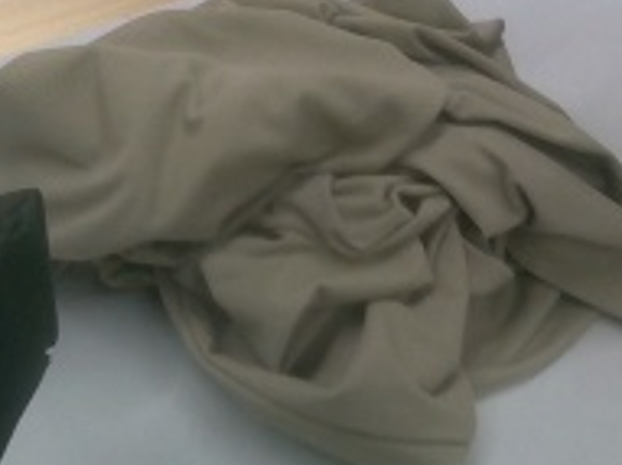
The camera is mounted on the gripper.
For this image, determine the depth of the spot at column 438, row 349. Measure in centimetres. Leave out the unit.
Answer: 18.8
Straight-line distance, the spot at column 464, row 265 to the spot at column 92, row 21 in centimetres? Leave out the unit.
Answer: 26.9
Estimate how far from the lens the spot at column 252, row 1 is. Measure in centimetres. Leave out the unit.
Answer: 24.0
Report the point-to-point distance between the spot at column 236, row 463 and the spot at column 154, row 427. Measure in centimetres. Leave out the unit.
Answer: 2.5
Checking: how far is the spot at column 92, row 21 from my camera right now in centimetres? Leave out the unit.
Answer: 37.7
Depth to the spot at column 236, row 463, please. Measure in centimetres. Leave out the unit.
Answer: 19.4
